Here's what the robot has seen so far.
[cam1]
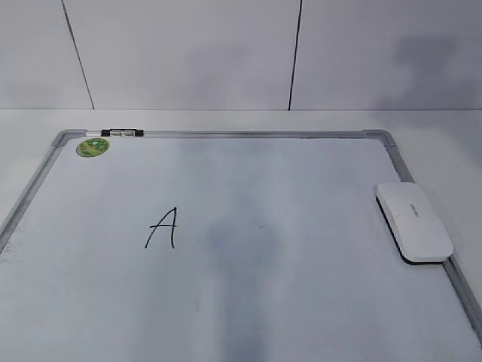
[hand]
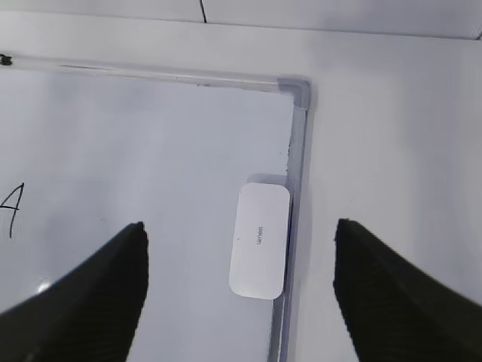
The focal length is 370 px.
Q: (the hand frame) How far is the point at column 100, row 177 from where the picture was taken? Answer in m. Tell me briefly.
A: Estimated at 0.495 metres.
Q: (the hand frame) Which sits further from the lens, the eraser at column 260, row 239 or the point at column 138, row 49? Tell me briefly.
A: That's the point at column 138, row 49.
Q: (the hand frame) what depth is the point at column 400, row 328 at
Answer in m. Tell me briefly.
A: Maybe 0.078 metres.
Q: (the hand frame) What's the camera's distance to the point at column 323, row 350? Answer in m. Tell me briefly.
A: Estimated at 0.411 metres.
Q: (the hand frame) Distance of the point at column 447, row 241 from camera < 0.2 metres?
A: no
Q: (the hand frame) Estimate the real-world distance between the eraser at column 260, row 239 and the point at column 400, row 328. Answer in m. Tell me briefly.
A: Close to 0.348 metres.
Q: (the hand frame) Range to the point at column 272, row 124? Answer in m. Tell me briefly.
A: 0.499 metres or so.
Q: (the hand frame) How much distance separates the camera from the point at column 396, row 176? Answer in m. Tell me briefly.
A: Maybe 0.469 metres.
